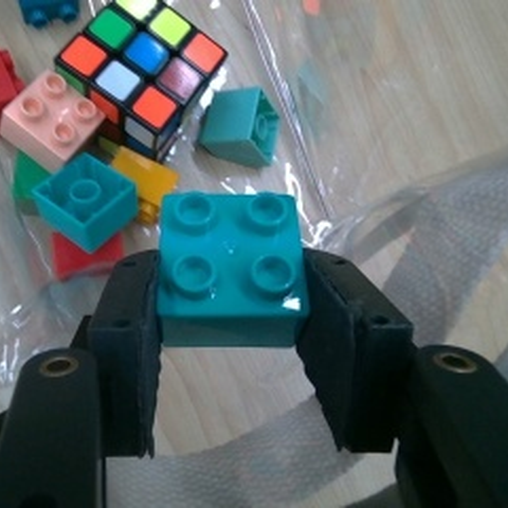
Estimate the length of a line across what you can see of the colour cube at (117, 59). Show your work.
Actual size ≈ 5.6 cm
Edges: (77, 34), (190, 105)
Apparent size = sqrt((190 - 77)^2 + (105 - 34)^2) = 133 px
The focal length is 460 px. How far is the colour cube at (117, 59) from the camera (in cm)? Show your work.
Depth = focal length * actual size / apparent size = 460 * 5.6 / 133 = 19.4 cm
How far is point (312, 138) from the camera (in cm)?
27.7
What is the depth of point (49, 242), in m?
0.236
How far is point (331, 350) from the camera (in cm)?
7.7
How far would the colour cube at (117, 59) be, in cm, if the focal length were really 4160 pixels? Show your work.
Depth = focal length * actual size / apparent size = 4160 * 5.6 / 133 = 175.2 cm
